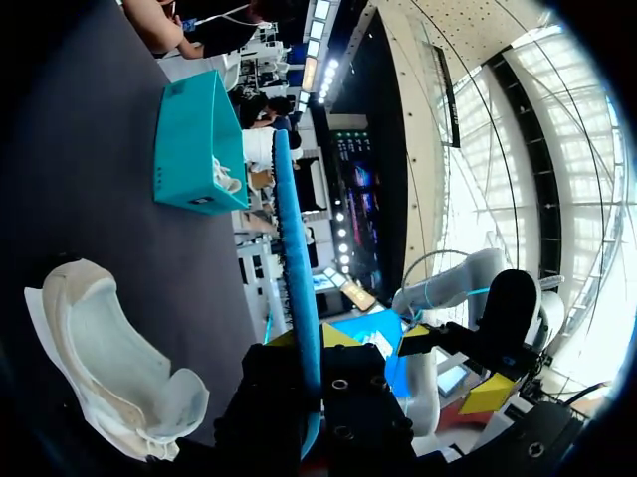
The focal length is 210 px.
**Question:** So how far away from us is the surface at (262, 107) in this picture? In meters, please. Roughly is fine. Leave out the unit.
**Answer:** 1.6

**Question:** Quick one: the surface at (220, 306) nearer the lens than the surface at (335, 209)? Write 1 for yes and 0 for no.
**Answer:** 1

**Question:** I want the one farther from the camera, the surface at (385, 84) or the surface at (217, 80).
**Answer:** surface at (385, 84)

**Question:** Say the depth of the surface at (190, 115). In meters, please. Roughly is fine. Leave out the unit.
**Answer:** 0.3

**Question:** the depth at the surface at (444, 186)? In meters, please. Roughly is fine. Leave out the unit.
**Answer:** 5.3

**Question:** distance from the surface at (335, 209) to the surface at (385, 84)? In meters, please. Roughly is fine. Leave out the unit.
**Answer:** 4.5

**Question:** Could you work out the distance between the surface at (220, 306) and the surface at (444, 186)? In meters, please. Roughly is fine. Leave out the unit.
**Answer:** 6.5

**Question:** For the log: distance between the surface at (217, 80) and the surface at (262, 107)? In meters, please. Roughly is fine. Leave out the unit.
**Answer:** 1.6

